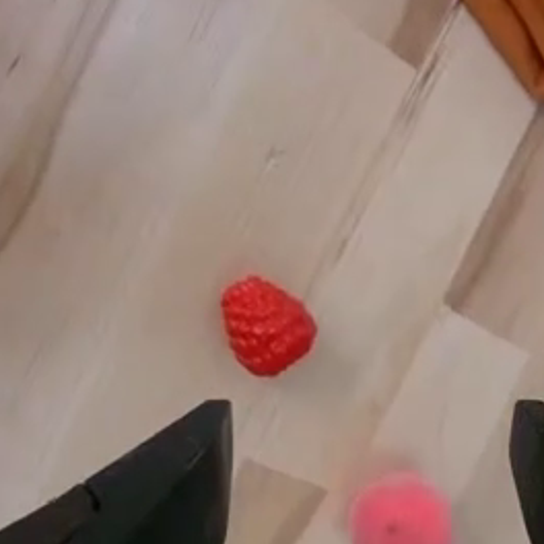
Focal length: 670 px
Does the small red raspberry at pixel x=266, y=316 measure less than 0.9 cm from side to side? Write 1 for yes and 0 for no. 0
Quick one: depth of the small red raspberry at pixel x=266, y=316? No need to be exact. 18 cm
